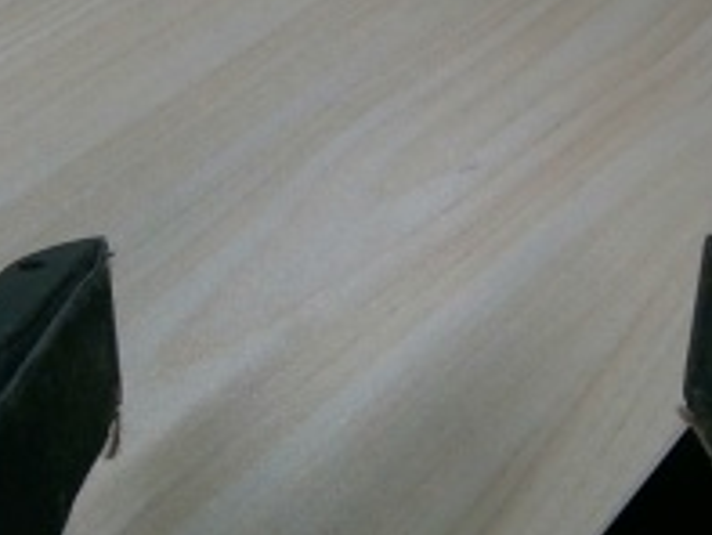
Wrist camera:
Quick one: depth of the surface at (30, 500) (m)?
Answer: Somewhere near 0.074 meters.
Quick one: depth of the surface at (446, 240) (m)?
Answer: Somewhere near 0.146 meters.
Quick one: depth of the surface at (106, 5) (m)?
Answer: Somewhere near 0.164 meters.
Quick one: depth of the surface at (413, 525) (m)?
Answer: Somewhere near 0.122 meters.
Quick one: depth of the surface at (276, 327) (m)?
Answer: Somewhere near 0.134 meters.
